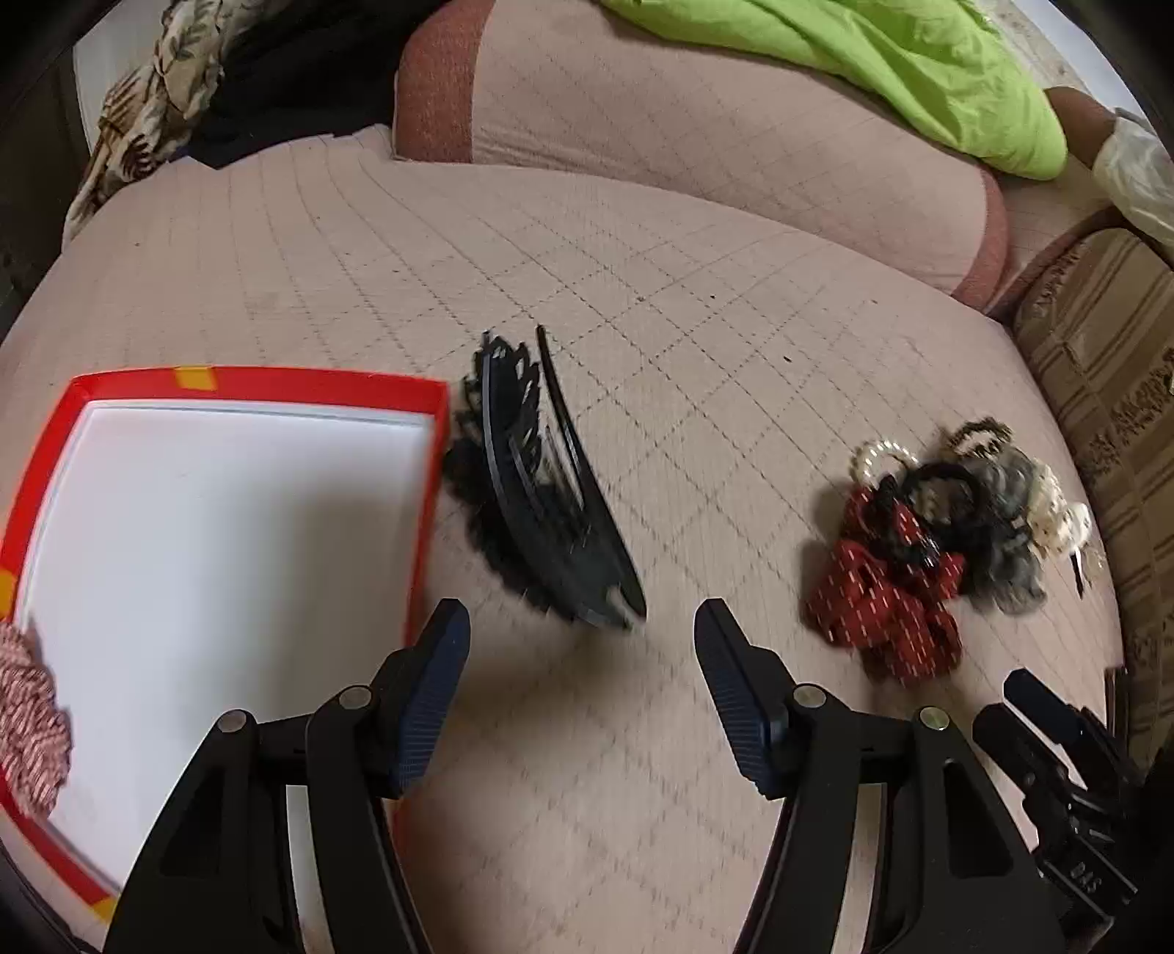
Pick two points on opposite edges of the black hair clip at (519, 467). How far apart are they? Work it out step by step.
True size ≈ 9.5 cm
Edge pixels: (476, 352), (576, 618)
Apparent size = sqrt((576 - 476)^2 + (618 - 352)^2) = 284 px
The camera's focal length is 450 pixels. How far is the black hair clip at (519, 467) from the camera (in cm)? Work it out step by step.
Distance from the camera = focal length * true size / apparent size = 450 * 9.5 / 284 = 15.1 cm
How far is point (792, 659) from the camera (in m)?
0.167
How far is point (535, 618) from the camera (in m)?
0.159
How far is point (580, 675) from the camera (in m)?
0.152
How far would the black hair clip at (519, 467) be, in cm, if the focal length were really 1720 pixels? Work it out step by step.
Distance from the camera = focal length * true size / apparent size = 1720 * 9.5 / 284 = 57.5 cm
